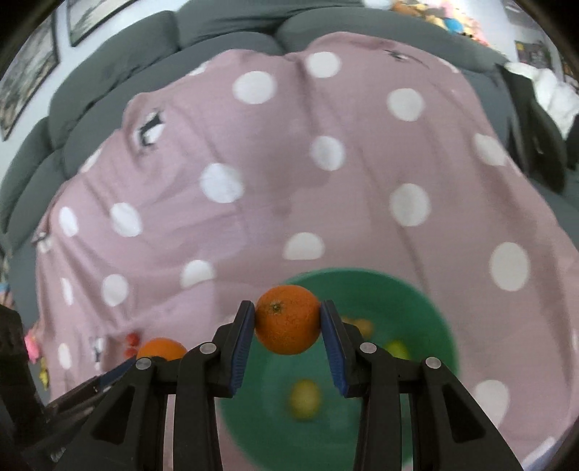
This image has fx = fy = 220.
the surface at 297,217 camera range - 39.9 centimetres.
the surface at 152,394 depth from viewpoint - 5.5 centimetres.
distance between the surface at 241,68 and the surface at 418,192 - 36.5 centimetres.
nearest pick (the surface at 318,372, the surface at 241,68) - The surface at 318,372.
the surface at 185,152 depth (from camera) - 31.3 centimetres.
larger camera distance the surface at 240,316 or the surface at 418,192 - The surface at 418,192.
